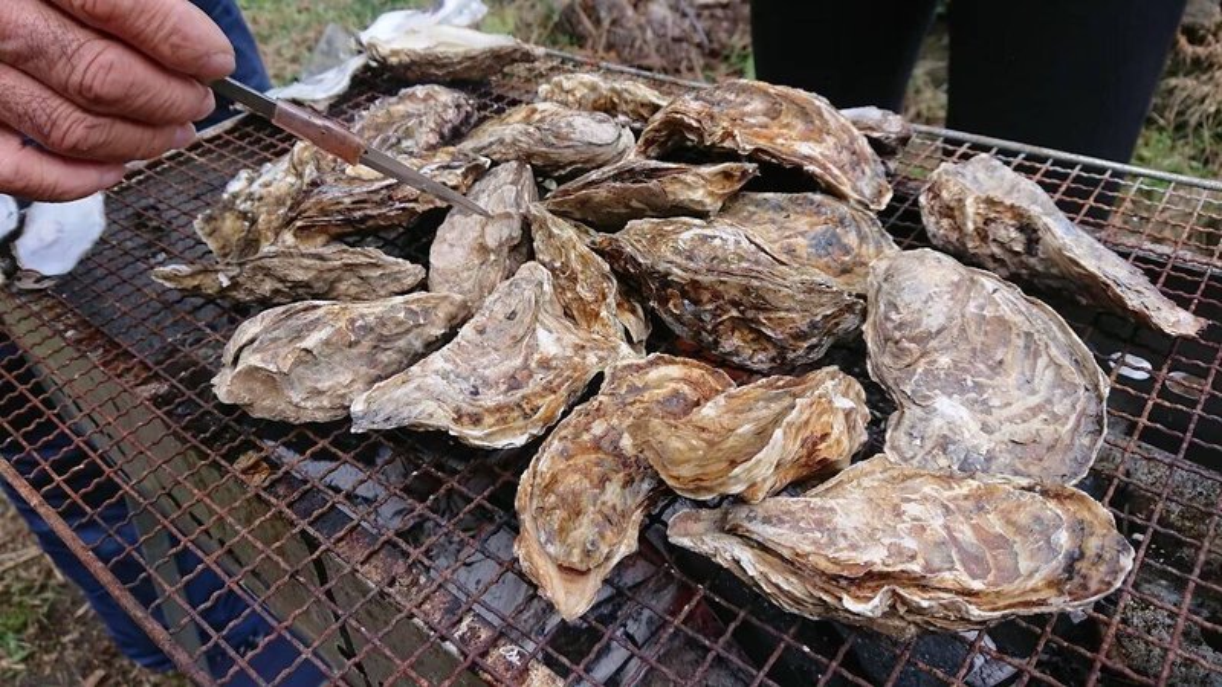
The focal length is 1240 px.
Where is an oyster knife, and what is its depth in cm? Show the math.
Pixel: (338, 139)
Endpoints: (216, 81), (488, 216)
Apparent span = sqrt((488 - 216)^2 + (216 - 81)^2) = 304 px
Actual span: about 10.7 cm
Depth = focal length * actual span / apparent span = 1240 * 10.7 / 304 = 43.6 cm
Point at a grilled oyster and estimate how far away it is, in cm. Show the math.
Pixel: (915, 547)
Endpoints: (668, 533), (1131, 556)
Apparent span = sqrt((1131 - 668)^2 + (556 - 533)^2) = 464 px
Actual span: about 13.3 cm
Depth = focal length * actual span / apparent span = 1240 * 13.3 / 464 = 35.5 cm
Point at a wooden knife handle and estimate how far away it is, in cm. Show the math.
Pixel: (320, 132)
Endpoints: (277, 109), (361, 153)
Apparent span = sqrt((361 - 277)^2 + (153 - 109)^2) = 95 px
Actual span: about 3.3 cm
Depth = focal length * actual span / apparent span = 1240 * 3.3 / 95 = 43.1 cm
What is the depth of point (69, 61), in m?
0.387
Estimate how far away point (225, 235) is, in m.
0.525
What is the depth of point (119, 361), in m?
0.479
